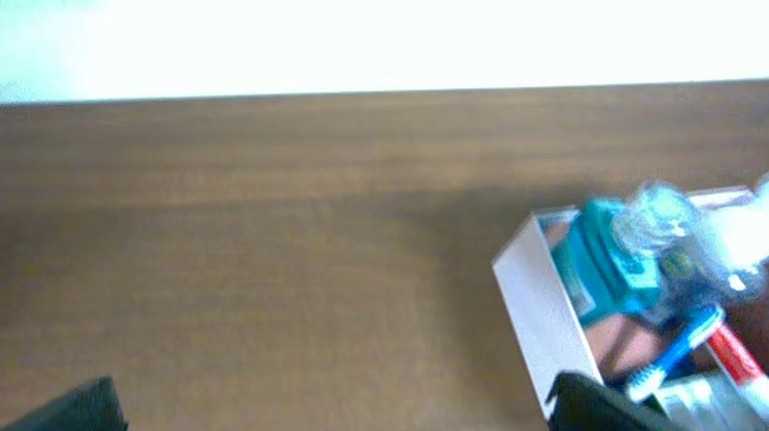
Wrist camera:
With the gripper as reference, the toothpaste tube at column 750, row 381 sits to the right.
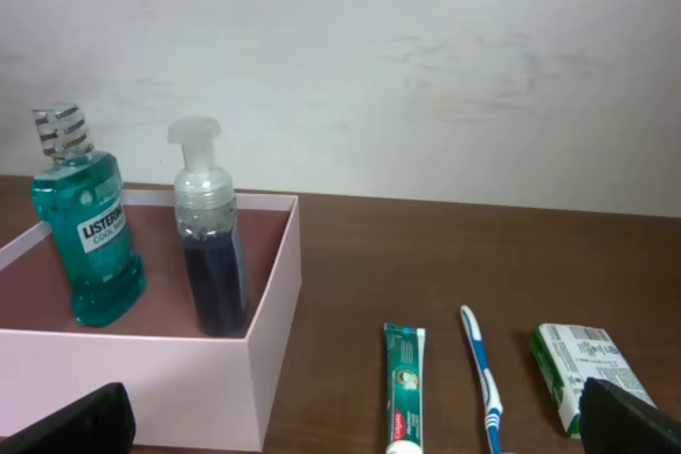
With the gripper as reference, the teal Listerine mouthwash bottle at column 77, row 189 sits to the left.
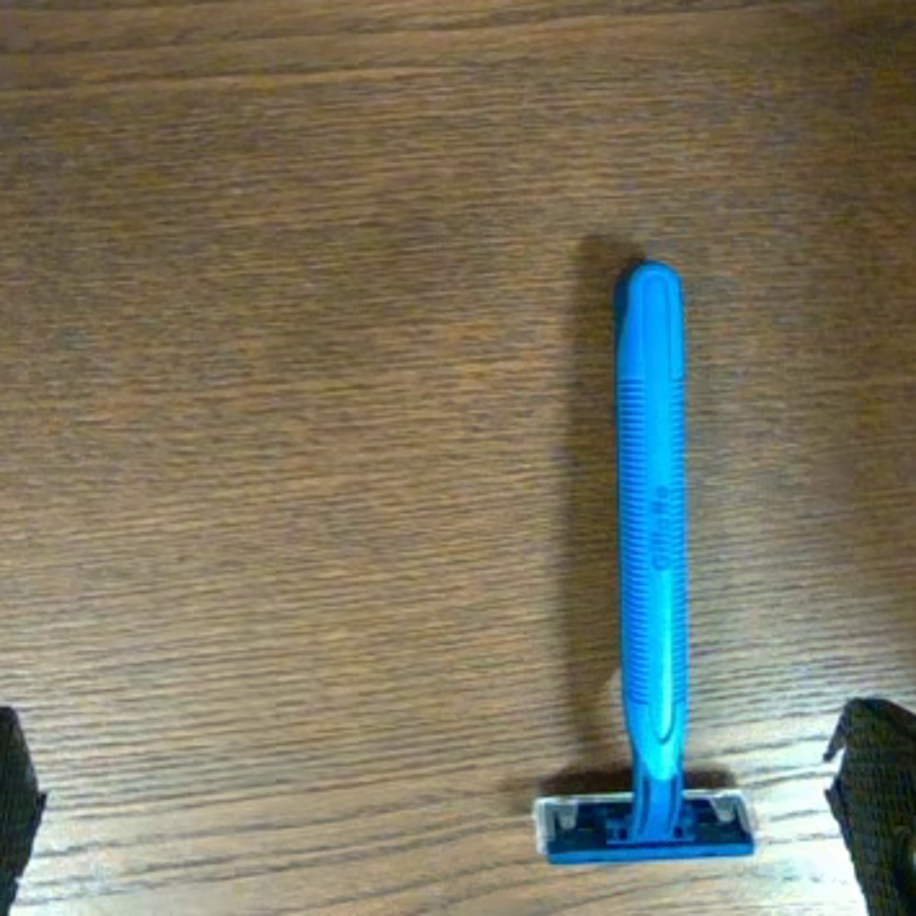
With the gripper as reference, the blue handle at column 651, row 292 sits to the right.
